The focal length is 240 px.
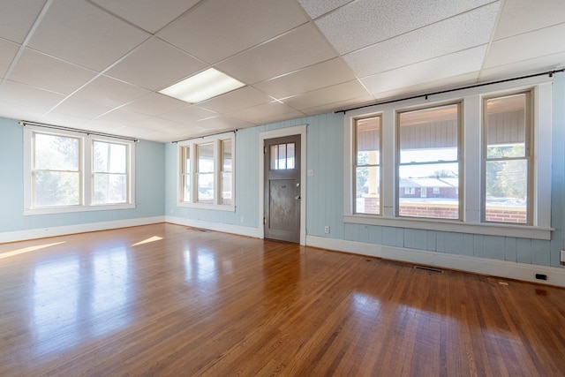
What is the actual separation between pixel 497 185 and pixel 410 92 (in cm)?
168

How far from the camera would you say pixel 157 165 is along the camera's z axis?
285 inches

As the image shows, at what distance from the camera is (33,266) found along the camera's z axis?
332 cm

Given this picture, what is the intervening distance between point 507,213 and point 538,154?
78 cm

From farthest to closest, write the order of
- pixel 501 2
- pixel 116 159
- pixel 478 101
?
pixel 116 159 > pixel 478 101 > pixel 501 2

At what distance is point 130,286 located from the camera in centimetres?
269

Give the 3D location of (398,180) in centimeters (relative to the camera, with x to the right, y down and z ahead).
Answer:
(184, -13, 374)

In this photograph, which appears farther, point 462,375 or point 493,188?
point 493,188

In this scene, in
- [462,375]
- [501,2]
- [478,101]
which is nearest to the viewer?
[462,375]

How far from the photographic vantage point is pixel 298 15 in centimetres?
185

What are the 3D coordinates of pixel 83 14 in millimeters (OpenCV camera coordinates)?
(-1541, -1347, 1825)

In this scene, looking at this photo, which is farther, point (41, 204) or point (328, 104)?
point (41, 204)

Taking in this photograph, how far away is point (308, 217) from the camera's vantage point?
4574 mm

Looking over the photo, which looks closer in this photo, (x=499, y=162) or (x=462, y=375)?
(x=462, y=375)

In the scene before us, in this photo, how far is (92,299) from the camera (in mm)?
2369

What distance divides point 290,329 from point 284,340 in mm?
141

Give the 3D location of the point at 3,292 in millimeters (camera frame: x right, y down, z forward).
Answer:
(-2938, 1095, 2479)

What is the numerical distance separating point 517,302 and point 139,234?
662cm

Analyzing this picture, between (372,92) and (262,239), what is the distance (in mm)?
3506

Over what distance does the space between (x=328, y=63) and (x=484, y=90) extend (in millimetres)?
2189

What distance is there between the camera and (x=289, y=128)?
4.79 metres

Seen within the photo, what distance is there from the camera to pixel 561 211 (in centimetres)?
275

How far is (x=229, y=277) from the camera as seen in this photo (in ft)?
9.75
